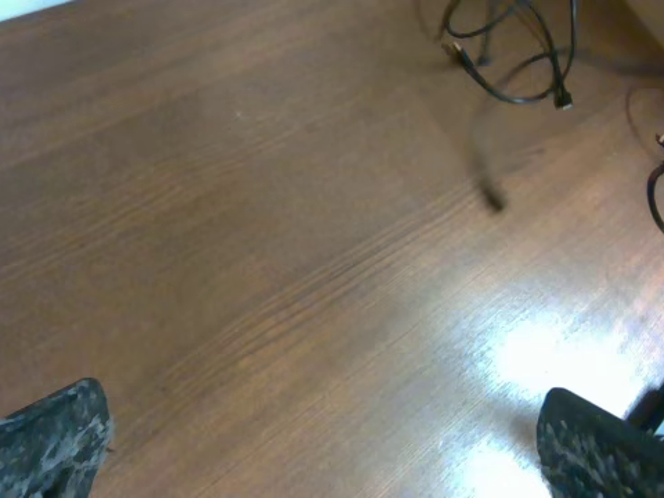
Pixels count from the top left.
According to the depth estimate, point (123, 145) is 443 millimeters from the camera.
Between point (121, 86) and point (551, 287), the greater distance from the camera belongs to point (551, 287).
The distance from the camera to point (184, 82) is 481 millimeters.
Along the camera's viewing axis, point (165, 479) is 371 millimeters out.
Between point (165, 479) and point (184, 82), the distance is 388 millimeters.
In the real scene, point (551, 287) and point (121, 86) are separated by 533 millimeters, point to point.
